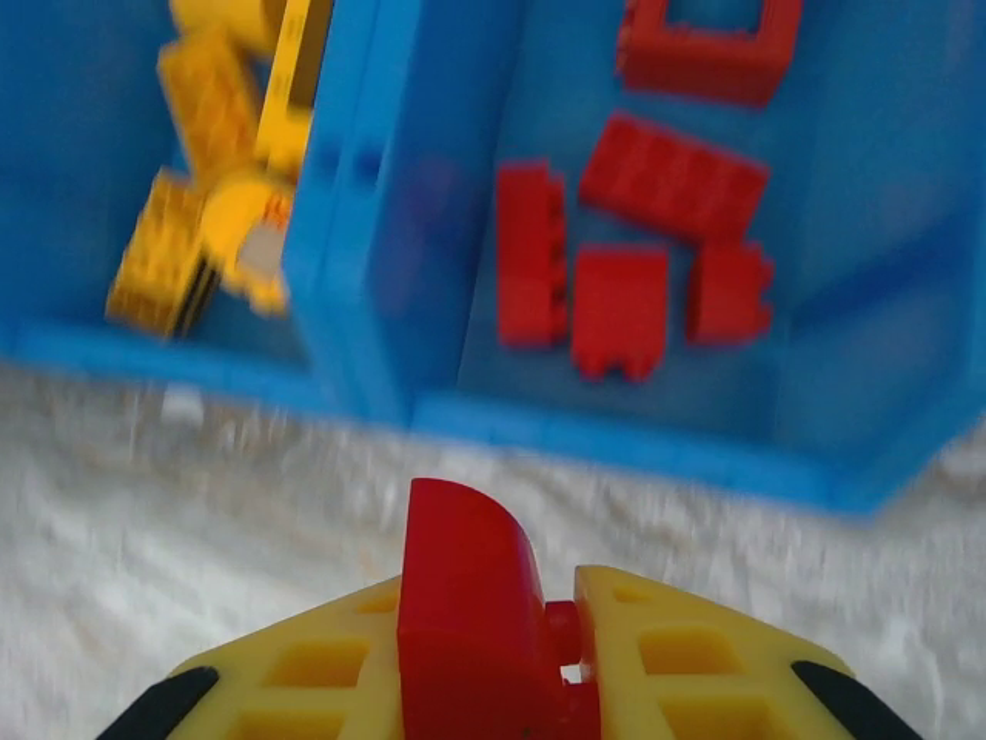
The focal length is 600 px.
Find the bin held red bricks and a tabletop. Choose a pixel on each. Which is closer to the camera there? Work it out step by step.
Bin held red bricks: pixel (632, 262), depth ≈ 21.0 cm
Tabletop: pixel (185, 494), depth ≈ 26.3 cm
Compare the depths: 21.0 < 26.3
Closer: bin held red bricks
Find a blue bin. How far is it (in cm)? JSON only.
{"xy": [370, 232], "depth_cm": 14.3}
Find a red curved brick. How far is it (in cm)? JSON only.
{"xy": [462, 578], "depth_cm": 6.6}
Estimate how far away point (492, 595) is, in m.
0.065
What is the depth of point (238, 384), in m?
0.205
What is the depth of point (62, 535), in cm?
26.9
